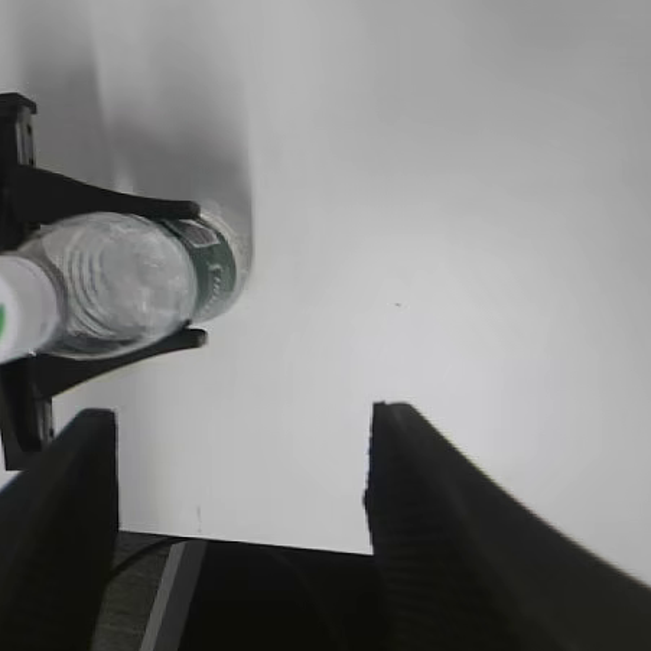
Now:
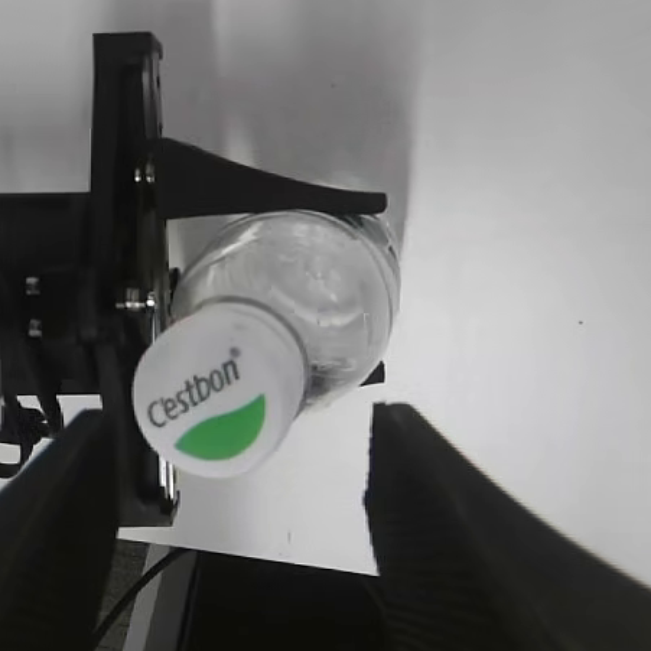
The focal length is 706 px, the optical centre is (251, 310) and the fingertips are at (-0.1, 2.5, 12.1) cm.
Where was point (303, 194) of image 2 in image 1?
[125, 202]
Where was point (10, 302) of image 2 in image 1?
out of view
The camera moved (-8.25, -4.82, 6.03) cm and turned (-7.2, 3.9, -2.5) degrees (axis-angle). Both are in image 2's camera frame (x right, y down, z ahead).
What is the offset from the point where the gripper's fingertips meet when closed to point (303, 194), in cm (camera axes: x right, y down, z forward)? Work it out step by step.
Match in image 1: (125, 202)
Lens distortion: small
With the camera's turn undone = (125, 202) rotated by (7.2, -3.9, 2.5) degrees = (77, 100)
Disparity in x = 77 - 303 = -226 px
Pixels from centre = 77 - 251 = -174 px
Depth = (focal length * move right - pixels from centre * move ahead) / disparity = (706 * (-8.25) - (-174) * 6.03) / (-226) = (-5824.5 - (-1049.22)) / (-226) = -4775.28 / (-226) = 21.1 cm
Right of the camera = (x - centre x) * depth / focal length = (303 - 251) * 21.1 / 706 = 1.6 cm
Down from the camera = (y - centre y) * depth / focal length = (194 - 310) * 21.1 / 706 = -3.5 cm
Offset = (right, down, depth) - fingertips = (1.6, -3.5, 21.1) - (-0.1, 2.5, 12.1) = (1.7, -6.0, 9.0) cm
Would closing now pinch that exact spot? no
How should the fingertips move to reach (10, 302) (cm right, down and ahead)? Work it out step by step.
Match in image 1: out of view, so can't triangulate
Depth ≈ 20.3 cm
Right of the camera = (x - centre x) * depth / focal length = (10 - 251) * 20.3 / 706 = -6.9 cm
Down from the camera = (y - centre y) * depth / focal length = (302 - 310) * 20.3 / 706 = -0.2 cm
Offset = (right, down, depth) - fingertips = (-6.9, -0.2, 20.3) - (-0.1, 2.5, 12.1) = (-6.8, -2.7, 8.2) cm
Would closing now pinch that exact spot? no
